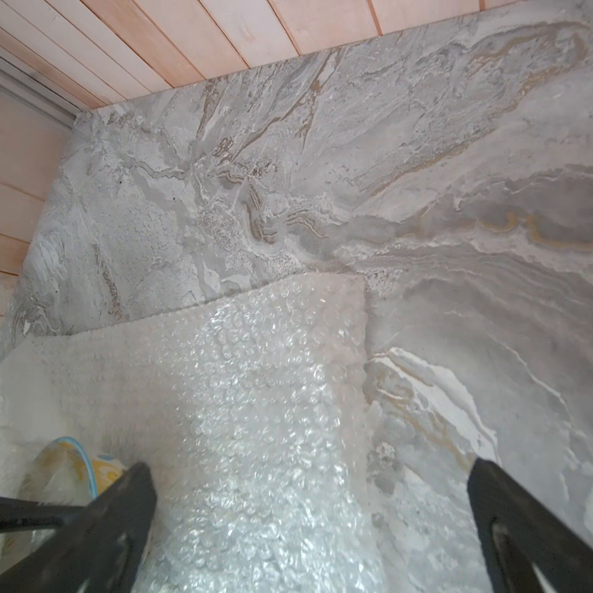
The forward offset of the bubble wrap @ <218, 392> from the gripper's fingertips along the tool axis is 0.12 meters.
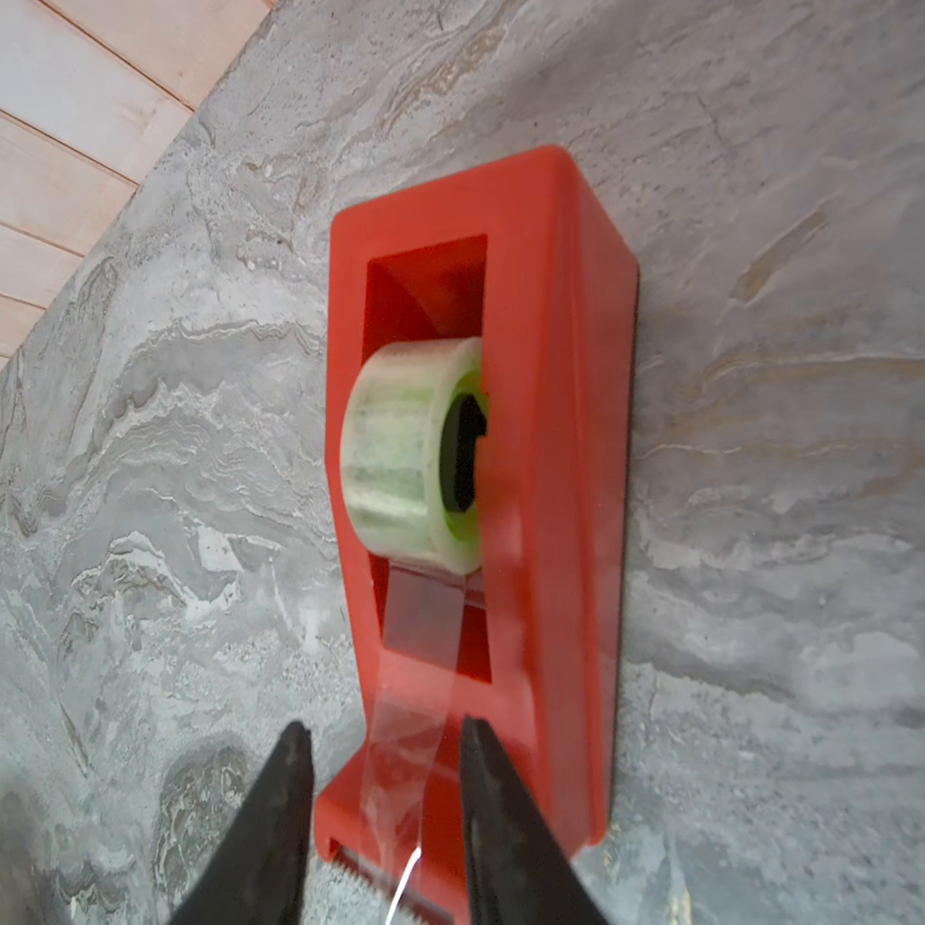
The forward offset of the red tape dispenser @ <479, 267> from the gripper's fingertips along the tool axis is 0.06 meters.
